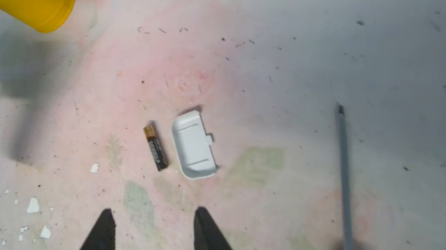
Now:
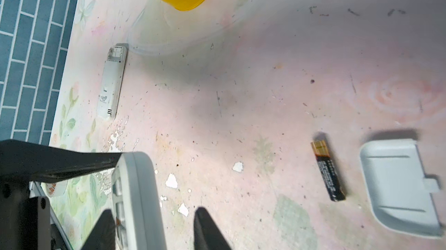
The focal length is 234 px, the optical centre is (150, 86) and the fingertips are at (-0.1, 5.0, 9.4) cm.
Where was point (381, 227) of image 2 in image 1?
[188, 180]
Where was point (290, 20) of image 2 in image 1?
[126, 37]
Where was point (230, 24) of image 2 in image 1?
[84, 42]
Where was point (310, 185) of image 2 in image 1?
[146, 166]
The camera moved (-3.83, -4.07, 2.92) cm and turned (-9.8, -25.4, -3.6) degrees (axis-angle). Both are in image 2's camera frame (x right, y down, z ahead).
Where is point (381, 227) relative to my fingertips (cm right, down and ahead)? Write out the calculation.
Same point in image 1: (188, 180)
Lens distortion: small
With the camera's turn undone = (188, 180) rotated by (9.8, 25.4, 3.6) degrees = (299, 154)
Shift in x = 299 - 381 = -82 px
Pixels from centre = 299 - 150 = 149 px
Depth = (focal length * move right - pixels from centre * move ahead) / shift = (234 * (-3.83) - 149 * 2.92) / (-82) = (-896.22 - 435.08) / (-82) = -1331.3 / (-82) = 16.2 cm
Right of the camera ~ 16.1 cm
Down from the camera ~ 9.1 cm
Offset = (right, down, depth) - fingertips = (16.1, 9.1, 16.2) - (-0.1, 5.0, 9.4) = (16.2, 4.1, 6.8) cm
Between the fingers? no
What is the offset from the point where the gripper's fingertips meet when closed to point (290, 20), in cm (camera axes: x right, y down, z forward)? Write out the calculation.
Same point in image 1: (126, 37)
Lens distortion: small
With the camera's turn undone = (126, 37) rotated by (9.8, 25.4, 3.6) degrees = (240, -10)
Shift in x = 240 - 290 = -50 px
Pixels from centre = 240 - 150 = 90 px
Depth = (focal length * move right - pixels from centre * move ahead) / shift = (234 * (-3.83) - 90 * 2.92) / (-50) = (-896.22 - 262.8) / (-50) = -1159.02 / (-50) = 23.2 cm
Right of the camera ~ 13.9 cm
Down from the camera ~ -6.3 cm
Offset = (right, down, depth) - fingertips = (13.9, -6.3, 23.2) - (-0.1, 5.0, 9.4) = (14.0, -11.3, 13.8) cm
Between the fingers? no
